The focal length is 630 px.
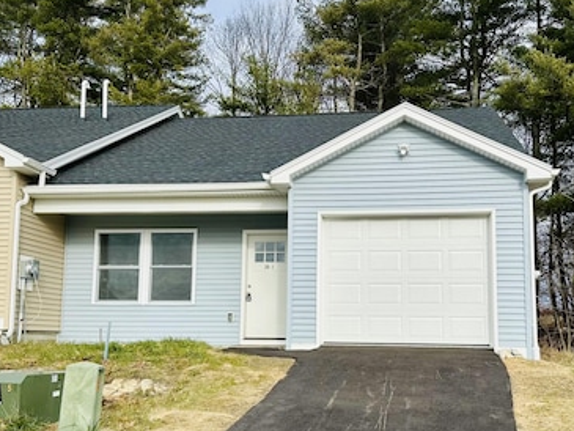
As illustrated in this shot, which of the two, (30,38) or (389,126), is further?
(30,38)

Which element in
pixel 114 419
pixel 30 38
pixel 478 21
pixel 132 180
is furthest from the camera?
pixel 30 38

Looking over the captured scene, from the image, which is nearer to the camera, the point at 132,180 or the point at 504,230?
the point at 504,230

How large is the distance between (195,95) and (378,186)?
16.8m

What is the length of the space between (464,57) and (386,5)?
3329 millimetres

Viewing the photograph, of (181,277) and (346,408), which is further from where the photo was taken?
(181,277)

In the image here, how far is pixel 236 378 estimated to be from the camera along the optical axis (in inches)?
319

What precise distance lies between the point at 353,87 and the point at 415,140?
536 inches

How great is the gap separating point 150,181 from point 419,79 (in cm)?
1405

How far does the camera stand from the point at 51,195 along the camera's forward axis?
11391 mm

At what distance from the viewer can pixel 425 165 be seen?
405 inches

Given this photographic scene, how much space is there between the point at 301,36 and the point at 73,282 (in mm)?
17953

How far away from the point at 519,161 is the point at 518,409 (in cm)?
445

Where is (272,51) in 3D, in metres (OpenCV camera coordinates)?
(-0.59, -7.10, 27.98)

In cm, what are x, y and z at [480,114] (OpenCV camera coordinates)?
(421, -218, 1366)

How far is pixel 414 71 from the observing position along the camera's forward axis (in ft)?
76.4

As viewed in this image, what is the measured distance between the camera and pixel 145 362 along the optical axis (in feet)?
28.7

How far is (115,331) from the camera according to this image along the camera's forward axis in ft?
38.7

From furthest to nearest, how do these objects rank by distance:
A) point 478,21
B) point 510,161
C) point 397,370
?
point 478,21, point 510,161, point 397,370

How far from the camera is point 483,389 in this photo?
7.37 meters

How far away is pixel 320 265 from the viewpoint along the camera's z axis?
33.9ft

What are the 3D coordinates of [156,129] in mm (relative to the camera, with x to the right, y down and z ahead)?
(-3171, -2059, 15605)

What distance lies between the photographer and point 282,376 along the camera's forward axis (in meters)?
8.17
